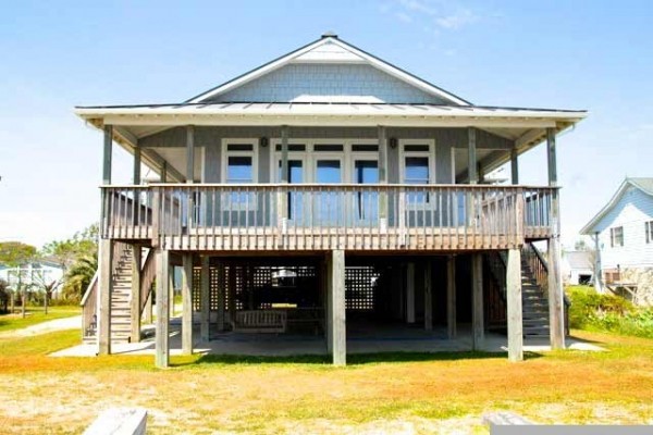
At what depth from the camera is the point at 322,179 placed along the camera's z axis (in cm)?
1633

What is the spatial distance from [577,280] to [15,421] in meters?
60.6

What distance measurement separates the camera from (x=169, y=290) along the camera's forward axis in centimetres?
1288

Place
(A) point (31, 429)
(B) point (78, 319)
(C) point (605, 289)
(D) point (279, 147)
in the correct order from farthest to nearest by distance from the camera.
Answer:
1. (C) point (605, 289)
2. (B) point (78, 319)
3. (D) point (279, 147)
4. (A) point (31, 429)

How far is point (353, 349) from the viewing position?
48.6ft

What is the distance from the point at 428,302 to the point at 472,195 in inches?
233

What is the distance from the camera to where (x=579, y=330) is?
20.5m

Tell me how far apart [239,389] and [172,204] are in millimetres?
4621

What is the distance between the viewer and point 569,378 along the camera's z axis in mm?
10758

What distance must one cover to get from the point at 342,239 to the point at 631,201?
27347 mm

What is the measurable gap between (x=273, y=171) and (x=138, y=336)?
18.4ft

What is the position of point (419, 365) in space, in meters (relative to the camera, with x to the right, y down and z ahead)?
(1.83, 2.93, 12.42)

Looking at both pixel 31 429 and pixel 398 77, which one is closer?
pixel 31 429

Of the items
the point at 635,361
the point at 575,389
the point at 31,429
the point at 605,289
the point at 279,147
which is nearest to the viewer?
the point at 31,429

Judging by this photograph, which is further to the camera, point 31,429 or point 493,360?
point 493,360

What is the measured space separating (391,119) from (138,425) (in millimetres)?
11715

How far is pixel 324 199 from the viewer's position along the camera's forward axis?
1336 centimetres

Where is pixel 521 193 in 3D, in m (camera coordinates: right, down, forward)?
(4.09, -0.51, 13.20)

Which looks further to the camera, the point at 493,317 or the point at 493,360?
the point at 493,317

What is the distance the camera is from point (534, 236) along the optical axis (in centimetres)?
1391

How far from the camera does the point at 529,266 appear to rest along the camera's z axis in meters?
17.9

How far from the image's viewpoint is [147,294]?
1777cm

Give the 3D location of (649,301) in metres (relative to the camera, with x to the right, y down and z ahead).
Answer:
(15.86, 4.15, 31.00)
